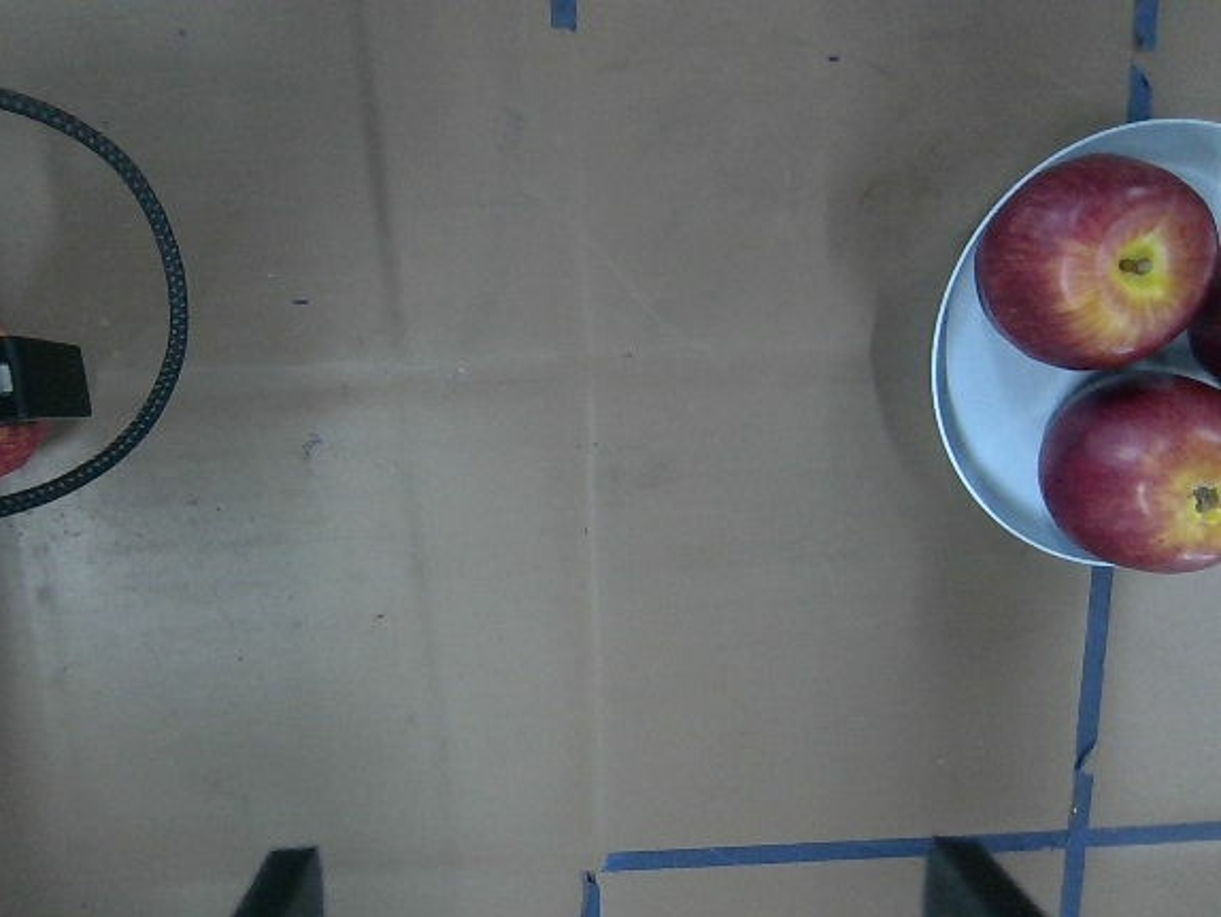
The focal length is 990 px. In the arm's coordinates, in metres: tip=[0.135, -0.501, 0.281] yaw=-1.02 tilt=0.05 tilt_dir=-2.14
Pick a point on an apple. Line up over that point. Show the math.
Apple: pixel (1096, 260)
Spot straight below the gripper: (561, 549)
Error right in the image ≈ 0.188 m
Error up in the image ≈ 0.112 m
Image right, in the arm's axes = (cos(yaw), sin(yaw)) = (cos(-1.02), sin(-1.02)) = (0.523, -0.852)
Image up, in the arm's axes = (-sin(yaw), cos(yaw)) = (0.852, 0.523)
Move = error right × image right + error up × image up = 0.188 × (0.523, -0.852) + 0.112 × (0.852, 0.523) = (0.194, -0.102) m
New position = tip + move = (0.135, -0.501) + (0.194, -0.102) = (0.329, -0.603) m
Distance to move = √(0.194² + (-0.102)²) = 0.219 m
Lined up already (within 0.02 m)? 0.219 ≥ 0.02, so no
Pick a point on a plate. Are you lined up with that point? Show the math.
Plate: pixel (996, 398)
Spot straight below the gripper: (561, 549)
Error right in the image ≈ 0.186 m
Error up in the image ≈ 0.062 m
Image right, in the arm's axes = (cos(yaw), sin(yaw)) = (cos(-1.02), sin(-1.02)) = (0.523, -0.852)
Image up, in the arm's axes = (-sin(yaw), cos(yaw)) = (0.852, 0.523)
Move = error right × image right + error up × image up = 0.186 × (0.523, -0.852) + 0.062 × (0.852, 0.523) = (0.150, -0.126) m
New position = tip + move = (0.135, -0.501) + (0.150, -0.126) = (0.285, -0.627) m
Distance to move = √(0.150² + (-0.126)²) = 0.196 m
Lined up (within 0.02 m)? 0.196 ≥ 0.02, so no
